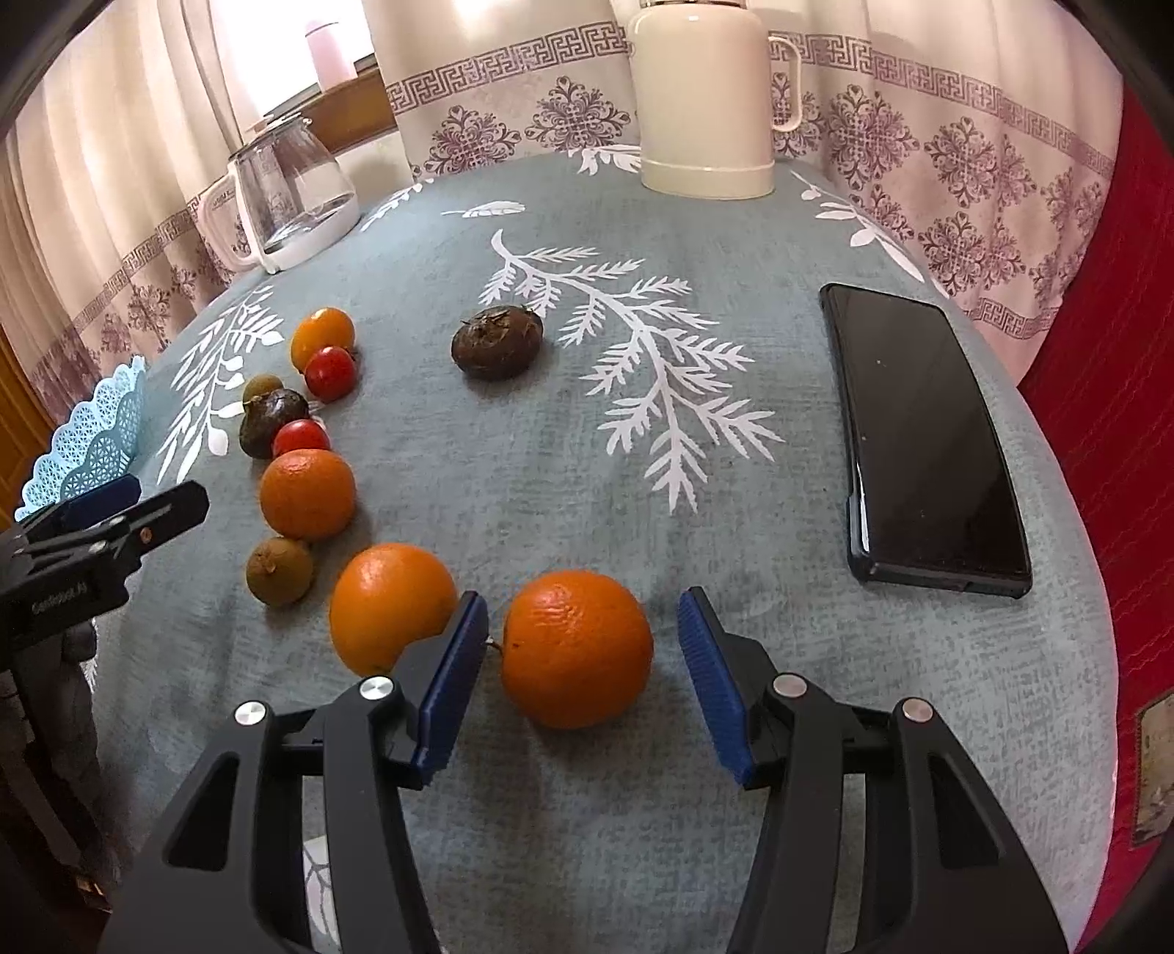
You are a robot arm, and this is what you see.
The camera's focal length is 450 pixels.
[request] Estimate the camera's range to the phone at (931, 505).
[reply] ~11.7 cm
[request] Does the orange at (577, 641) fit in 1.7 cm of space side to side? Write 1 for yes and 0 for no.
[reply] 0
[request] Q: distance between the phone at (931, 505) and the orange at (577, 641)?
[reply] ~12.3 cm
